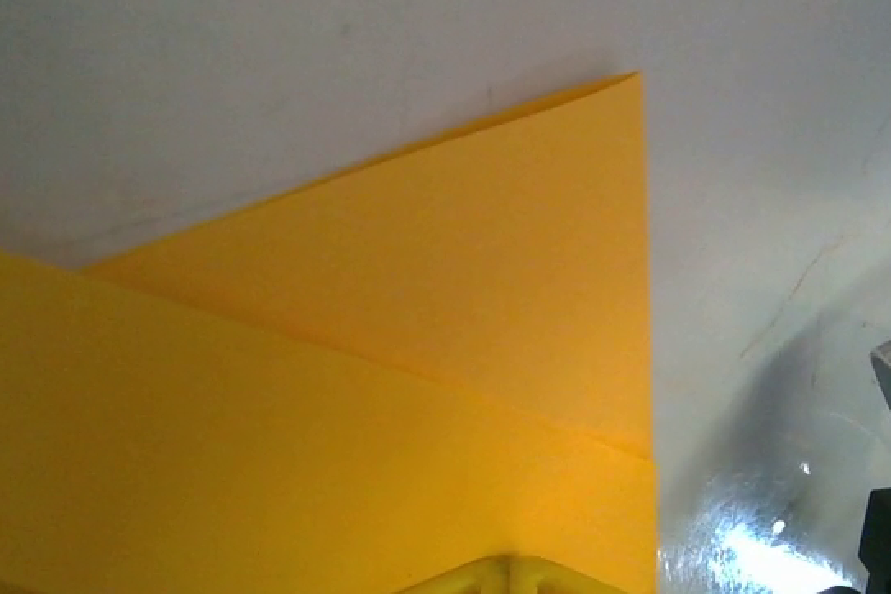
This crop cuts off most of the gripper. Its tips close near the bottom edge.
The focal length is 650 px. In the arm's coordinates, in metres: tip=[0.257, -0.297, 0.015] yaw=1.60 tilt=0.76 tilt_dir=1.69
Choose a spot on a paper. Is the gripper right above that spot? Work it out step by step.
Paper: pixel (197, 478)
Where the gripper would land: (503, 587)
Gap right in the picture ≈ -0.037 m
Gap up in the picture ≈ 0.036 m
Picture right, in the arm's axes = (cos(yaw), sin(yaw)) = (cos(1.60), sin(1.60)) = (-0.029, 1.000)
Picture up, in the arm's axes = (-sin(yaw), cos(yaw)) = (-1.000, -0.029)
Move = gap right * picture right + gap up * picture up = -0.037 * (-0.029, 1.000) + 0.036 * (-1.000, -0.029) = (-0.035, -0.038) m
Target = tip + move = (0.257, -0.297) + (-0.035, -0.038) = (0.222, -0.335) m
Distance to move = sqrt((-0.035)^2 + (-0.038)^2) = 0.052 m
Lined up (within 0.02 m)? 0.052 >= 0.02, so no
